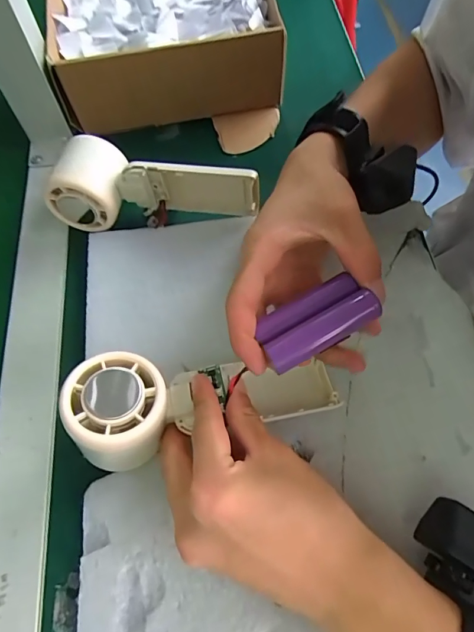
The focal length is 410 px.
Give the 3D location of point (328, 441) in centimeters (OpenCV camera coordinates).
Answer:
(6.0, 8.2, 26.6)

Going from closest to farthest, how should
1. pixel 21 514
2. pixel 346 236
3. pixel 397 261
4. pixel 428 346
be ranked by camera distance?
pixel 346 236 < pixel 21 514 < pixel 428 346 < pixel 397 261

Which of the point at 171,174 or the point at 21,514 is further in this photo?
the point at 171,174

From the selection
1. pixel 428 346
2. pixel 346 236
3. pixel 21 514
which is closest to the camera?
pixel 346 236

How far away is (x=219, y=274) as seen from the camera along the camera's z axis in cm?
32.3

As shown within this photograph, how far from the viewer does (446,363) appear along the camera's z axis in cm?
28.3

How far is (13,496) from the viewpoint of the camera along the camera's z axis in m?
0.26

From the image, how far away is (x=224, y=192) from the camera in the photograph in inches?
12.52

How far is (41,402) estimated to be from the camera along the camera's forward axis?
289 mm

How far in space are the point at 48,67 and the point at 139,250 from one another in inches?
6.56

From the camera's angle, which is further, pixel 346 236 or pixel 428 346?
pixel 428 346

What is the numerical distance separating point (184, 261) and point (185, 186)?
0.06 metres

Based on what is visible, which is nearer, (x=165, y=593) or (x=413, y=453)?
(x=165, y=593)

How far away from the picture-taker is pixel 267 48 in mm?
360

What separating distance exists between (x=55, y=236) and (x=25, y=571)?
24.2 centimetres

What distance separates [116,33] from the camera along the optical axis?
37.1 centimetres

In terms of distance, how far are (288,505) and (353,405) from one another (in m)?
0.11

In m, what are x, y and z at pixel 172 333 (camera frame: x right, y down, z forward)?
(-0.047, 0.013, 0.299)

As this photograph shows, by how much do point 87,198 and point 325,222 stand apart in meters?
0.19

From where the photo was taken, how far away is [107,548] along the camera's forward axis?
0.780 ft

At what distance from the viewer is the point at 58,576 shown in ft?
0.79

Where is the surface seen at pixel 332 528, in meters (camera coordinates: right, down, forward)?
(0.043, 0.095, 0.180)

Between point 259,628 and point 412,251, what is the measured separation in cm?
27.8
